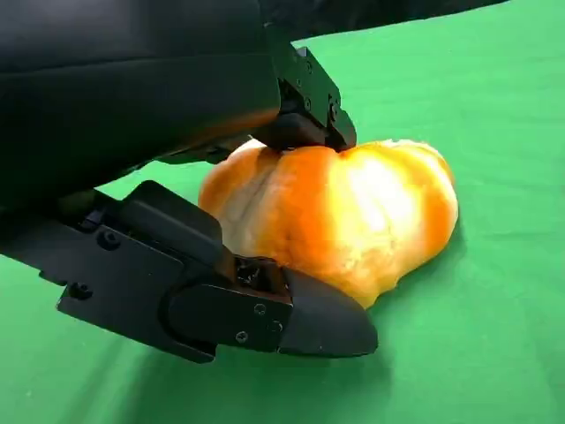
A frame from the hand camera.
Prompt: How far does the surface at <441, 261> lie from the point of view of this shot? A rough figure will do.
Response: 6 inches.

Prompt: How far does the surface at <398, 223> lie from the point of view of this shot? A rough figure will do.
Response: 5 inches.

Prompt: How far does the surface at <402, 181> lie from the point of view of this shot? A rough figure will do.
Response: 5 inches.

